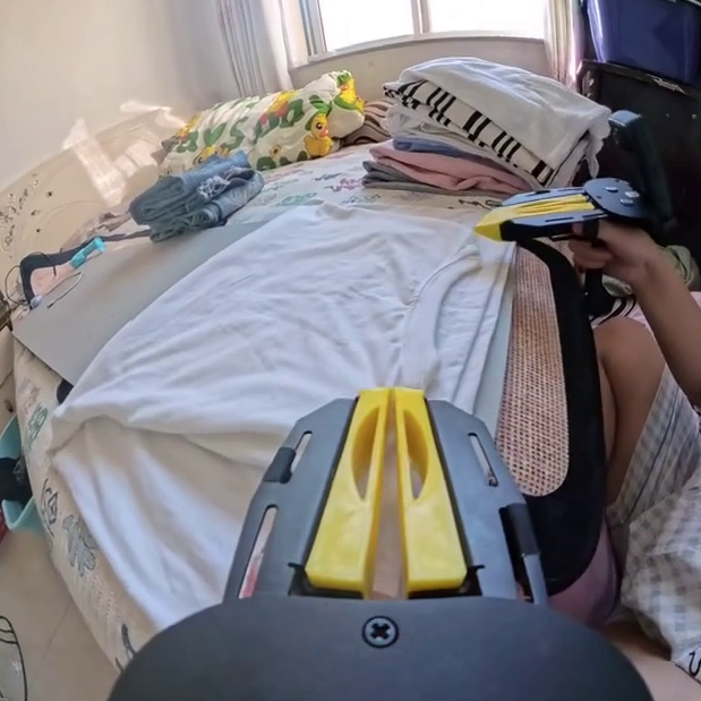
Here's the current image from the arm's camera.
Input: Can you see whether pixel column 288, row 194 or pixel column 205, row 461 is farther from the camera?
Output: Pixel column 288, row 194.
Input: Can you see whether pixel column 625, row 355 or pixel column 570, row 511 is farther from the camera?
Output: Pixel column 625, row 355.
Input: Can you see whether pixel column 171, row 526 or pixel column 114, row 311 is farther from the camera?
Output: Pixel column 114, row 311.
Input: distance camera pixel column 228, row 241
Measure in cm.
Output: The depth is 71.3 cm.
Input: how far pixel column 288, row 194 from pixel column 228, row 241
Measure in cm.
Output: About 36.5 cm apart.
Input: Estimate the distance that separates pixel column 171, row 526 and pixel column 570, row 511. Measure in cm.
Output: I'd say 33.6 cm.
